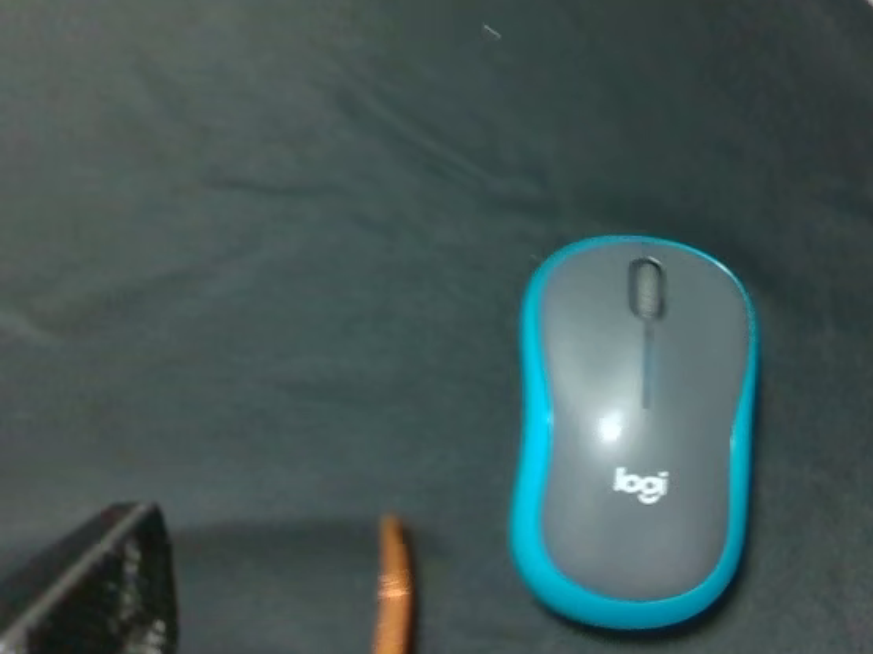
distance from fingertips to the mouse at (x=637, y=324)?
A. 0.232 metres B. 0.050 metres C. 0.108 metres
C
